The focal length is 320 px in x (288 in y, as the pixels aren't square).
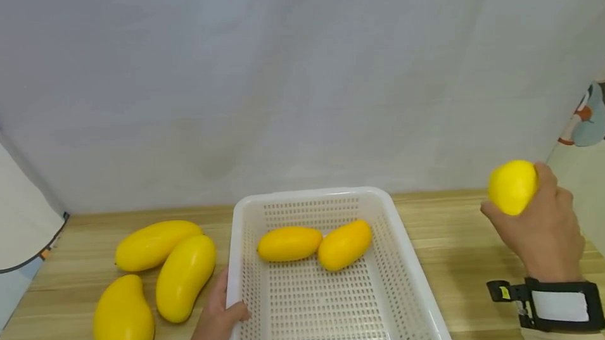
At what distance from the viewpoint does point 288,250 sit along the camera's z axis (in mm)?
559

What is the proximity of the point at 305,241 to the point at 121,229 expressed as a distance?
389 mm

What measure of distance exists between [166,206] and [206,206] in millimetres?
84

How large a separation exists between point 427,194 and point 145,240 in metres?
0.568

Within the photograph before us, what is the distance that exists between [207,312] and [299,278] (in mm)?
189

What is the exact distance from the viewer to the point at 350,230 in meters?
0.578

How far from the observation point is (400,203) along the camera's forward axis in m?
0.694

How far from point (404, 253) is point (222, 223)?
0.362 metres

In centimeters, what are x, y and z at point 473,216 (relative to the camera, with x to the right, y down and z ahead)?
(32.8, 10.1, 64.9)

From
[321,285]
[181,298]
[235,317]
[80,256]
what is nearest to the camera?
[235,317]

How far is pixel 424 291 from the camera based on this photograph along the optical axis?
0.436 metres

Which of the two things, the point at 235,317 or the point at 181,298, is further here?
the point at 181,298

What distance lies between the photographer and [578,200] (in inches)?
26.59

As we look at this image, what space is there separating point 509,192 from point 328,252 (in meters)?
0.280

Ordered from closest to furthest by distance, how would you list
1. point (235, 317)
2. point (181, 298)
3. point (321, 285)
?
point (235, 317) → point (181, 298) → point (321, 285)

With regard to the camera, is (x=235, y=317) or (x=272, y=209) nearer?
(x=235, y=317)

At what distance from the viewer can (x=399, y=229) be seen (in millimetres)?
509

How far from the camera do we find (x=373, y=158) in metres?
0.647

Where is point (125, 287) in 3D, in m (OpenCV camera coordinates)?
(-0.287, 0.212, 0.501)

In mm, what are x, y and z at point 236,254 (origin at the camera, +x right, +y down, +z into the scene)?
(-99, 141, 477)

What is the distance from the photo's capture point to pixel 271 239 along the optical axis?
56.5 centimetres

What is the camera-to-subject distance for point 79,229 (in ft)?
2.104

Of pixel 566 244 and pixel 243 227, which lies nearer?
pixel 566 244
